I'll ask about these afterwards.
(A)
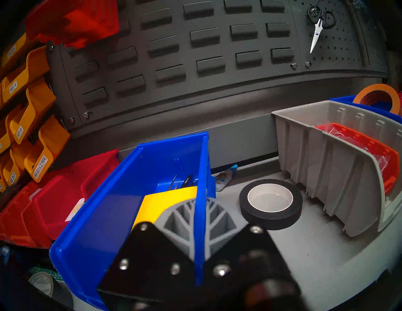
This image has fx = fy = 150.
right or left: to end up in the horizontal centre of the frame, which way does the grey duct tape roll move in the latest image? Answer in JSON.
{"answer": "left"}

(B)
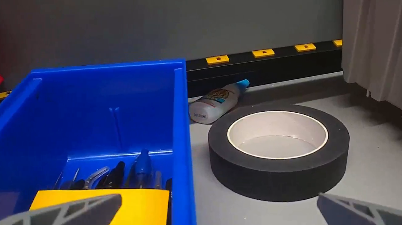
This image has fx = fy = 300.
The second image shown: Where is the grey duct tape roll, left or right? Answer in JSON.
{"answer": "right"}

